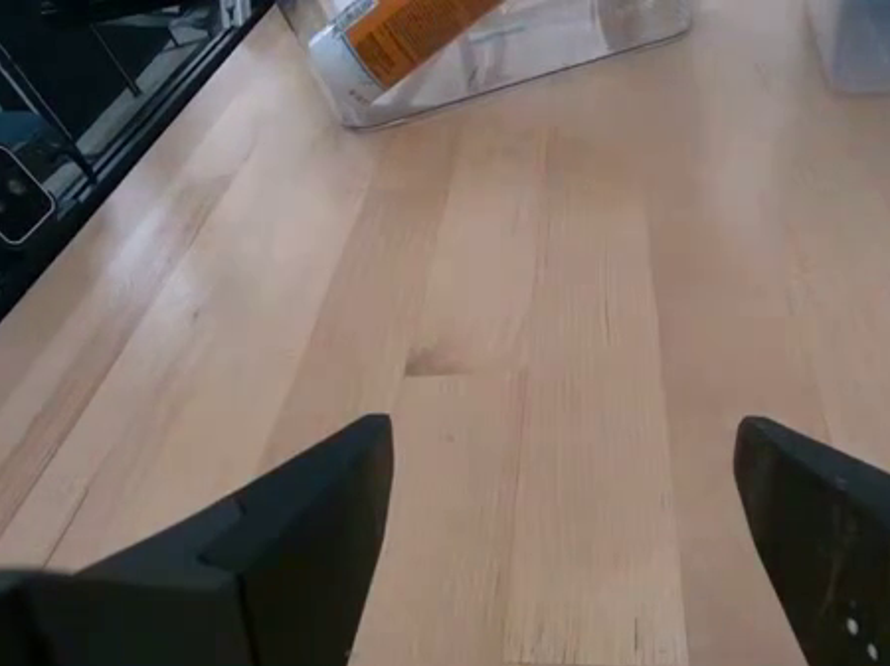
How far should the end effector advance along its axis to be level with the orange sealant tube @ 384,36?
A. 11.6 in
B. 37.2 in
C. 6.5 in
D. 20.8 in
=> A
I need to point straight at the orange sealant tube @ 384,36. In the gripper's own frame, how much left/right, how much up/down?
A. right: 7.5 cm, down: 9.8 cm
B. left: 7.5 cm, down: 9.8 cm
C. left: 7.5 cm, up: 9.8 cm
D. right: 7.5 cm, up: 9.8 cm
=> C
